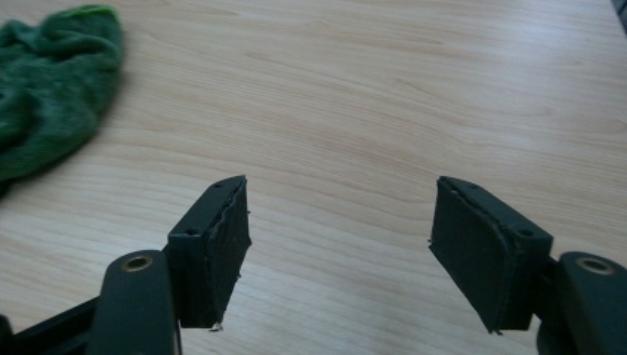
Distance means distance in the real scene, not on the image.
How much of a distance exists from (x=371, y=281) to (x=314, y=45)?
0.622 ft

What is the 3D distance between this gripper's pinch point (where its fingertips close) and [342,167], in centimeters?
6.7

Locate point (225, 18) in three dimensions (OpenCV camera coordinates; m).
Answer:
(-0.077, -0.140, 0.282)

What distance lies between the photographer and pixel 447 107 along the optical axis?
206 mm

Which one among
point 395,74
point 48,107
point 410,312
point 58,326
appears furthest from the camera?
point 395,74

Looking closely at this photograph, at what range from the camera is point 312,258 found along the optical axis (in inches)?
5.78

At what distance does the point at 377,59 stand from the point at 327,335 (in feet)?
0.631

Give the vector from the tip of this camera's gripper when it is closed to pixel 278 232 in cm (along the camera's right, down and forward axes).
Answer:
(-2.5, 2.0, 4.3)

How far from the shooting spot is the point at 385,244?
5.89 inches

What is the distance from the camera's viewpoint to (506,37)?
0.831ft

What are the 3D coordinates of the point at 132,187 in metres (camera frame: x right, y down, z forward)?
(-0.098, 0.005, 0.174)

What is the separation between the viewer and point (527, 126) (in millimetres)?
194

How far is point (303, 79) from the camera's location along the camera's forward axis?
0.747 ft

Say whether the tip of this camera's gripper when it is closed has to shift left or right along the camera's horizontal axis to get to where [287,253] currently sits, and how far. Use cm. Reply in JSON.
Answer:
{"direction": "left", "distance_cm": 2.1}

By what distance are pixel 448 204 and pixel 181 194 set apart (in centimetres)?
13.4

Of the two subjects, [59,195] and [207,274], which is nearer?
[207,274]

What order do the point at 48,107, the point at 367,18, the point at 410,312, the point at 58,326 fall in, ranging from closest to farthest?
the point at 58,326
the point at 410,312
the point at 48,107
the point at 367,18

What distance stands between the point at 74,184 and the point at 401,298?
17.9cm

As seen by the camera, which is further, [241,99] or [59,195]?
[241,99]

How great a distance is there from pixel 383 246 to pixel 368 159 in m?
0.053

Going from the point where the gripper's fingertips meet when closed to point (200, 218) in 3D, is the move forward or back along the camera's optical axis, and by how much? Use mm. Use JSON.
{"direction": "back", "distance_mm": 39}

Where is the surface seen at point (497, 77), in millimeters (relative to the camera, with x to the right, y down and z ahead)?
(129, -70, 224)

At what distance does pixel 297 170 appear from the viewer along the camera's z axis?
0.178 metres

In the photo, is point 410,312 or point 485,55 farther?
point 485,55

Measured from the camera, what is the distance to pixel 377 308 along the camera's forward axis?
13.2 centimetres

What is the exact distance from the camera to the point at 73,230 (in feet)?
0.519

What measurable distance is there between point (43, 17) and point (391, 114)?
12.89 inches
